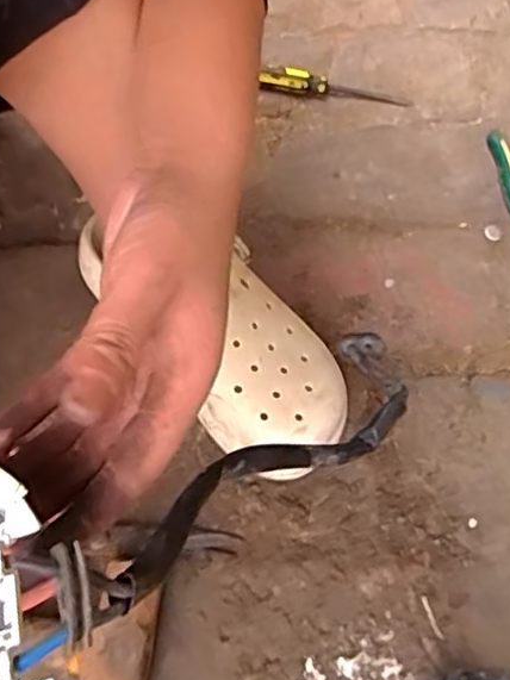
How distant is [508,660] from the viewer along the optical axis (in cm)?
47.2

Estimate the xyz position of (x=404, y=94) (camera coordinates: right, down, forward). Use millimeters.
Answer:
(148, -242, 655)

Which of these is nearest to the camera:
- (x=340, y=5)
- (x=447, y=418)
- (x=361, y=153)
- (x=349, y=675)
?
(x=349, y=675)

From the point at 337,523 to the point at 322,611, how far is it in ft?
0.18

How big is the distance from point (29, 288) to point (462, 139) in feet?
1.36

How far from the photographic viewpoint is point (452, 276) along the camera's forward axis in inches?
22.90

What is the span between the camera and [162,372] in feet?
0.86

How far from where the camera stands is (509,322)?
564 millimetres

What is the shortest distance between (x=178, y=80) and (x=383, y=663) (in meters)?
0.38

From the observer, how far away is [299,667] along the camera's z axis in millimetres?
470

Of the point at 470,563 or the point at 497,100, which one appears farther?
the point at 497,100

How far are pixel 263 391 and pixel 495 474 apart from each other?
0.18 metres

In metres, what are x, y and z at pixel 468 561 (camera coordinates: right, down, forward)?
(0.144, 0.146, 0.496)

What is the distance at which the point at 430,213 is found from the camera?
1.976 ft

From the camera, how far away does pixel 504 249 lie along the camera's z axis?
23.35 inches

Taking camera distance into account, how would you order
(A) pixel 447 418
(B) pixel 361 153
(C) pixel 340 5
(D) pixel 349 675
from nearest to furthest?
(D) pixel 349 675, (A) pixel 447 418, (B) pixel 361 153, (C) pixel 340 5

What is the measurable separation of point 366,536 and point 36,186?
1.304 ft

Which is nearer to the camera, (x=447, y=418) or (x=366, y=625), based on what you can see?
(x=366, y=625)

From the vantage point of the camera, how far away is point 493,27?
690 millimetres

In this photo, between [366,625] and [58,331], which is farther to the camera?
[58,331]

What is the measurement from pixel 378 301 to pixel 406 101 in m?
0.22

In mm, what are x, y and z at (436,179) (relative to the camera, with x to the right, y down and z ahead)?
(165, -147, 616)

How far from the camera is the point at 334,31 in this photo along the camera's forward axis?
69.2 cm
